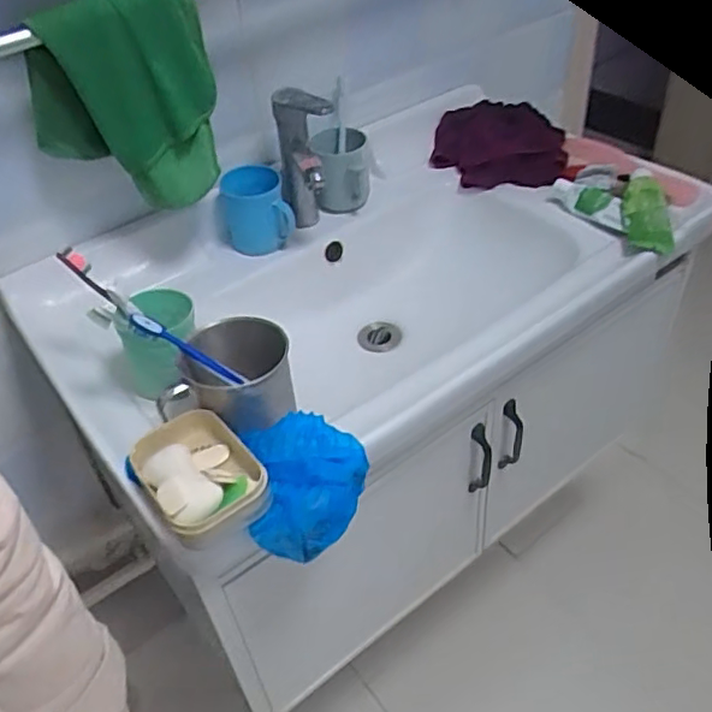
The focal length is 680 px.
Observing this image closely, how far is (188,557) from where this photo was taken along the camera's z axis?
0.550 metres

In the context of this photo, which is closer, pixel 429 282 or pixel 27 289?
pixel 27 289

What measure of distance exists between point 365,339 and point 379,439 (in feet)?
0.993

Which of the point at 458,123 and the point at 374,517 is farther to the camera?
the point at 458,123

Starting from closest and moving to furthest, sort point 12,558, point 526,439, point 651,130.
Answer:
point 12,558 < point 526,439 < point 651,130

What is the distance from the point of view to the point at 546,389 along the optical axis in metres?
0.848

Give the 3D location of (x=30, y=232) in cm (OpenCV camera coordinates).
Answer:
(-37.6, -14.2, 78.2)

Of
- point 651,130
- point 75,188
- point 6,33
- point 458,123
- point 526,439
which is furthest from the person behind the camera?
point 651,130

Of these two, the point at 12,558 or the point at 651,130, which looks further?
the point at 651,130

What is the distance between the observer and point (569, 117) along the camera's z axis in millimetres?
1273

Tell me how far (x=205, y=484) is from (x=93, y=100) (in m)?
0.393

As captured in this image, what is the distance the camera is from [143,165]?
692 millimetres

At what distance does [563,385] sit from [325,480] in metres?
0.431

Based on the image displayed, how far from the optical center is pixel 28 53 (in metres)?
0.639

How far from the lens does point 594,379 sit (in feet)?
2.982

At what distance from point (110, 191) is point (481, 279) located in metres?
0.501

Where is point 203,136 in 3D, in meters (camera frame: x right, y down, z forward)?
(-0.169, -0.244, 0.753)

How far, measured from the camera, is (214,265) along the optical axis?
2.817 ft

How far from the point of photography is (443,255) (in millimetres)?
964

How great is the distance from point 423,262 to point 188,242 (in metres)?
0.326

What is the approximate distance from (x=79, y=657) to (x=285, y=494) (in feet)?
0.620

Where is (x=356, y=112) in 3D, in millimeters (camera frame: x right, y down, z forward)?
(1, -363, 1010)

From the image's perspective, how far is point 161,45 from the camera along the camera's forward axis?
0.687 meters
